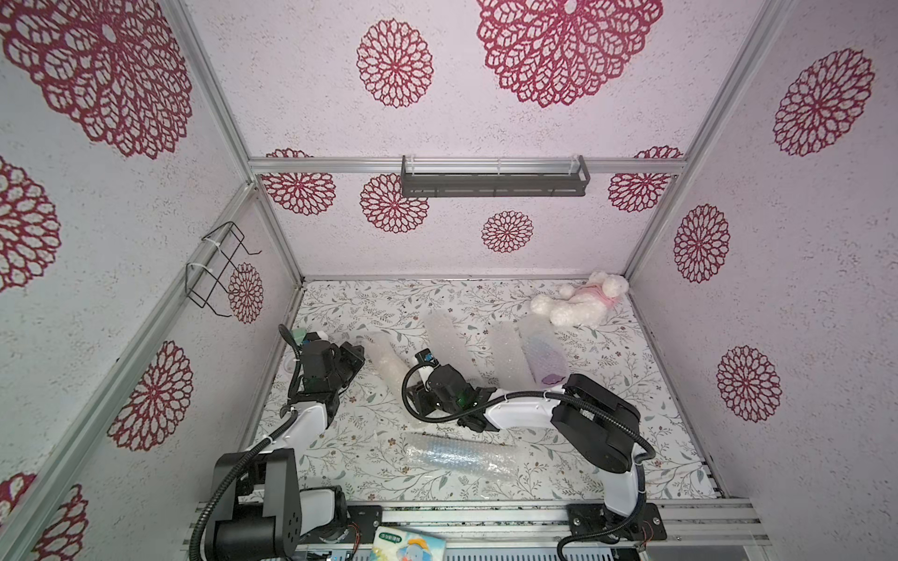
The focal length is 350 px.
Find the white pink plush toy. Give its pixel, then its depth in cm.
(580, 306), 101.0 cm
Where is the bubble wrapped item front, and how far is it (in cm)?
(500, 460), 80.3 cm
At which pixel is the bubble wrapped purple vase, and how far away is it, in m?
(545, 354), 0.930 m
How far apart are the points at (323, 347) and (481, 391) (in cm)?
33.6
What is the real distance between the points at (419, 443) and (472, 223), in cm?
68.2
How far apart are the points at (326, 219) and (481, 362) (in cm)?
65.5
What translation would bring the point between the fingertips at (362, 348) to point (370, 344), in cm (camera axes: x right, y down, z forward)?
0.0, -0.1, 9.4
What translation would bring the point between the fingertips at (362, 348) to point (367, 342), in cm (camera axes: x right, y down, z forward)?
-0.9, -0.7, 9.9
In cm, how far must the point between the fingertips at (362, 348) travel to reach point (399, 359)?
11.6
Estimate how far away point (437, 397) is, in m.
0.725
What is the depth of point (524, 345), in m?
1.013
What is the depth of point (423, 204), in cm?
106.5
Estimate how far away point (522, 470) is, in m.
0.831
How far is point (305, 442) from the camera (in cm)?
54.7
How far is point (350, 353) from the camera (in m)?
0.793
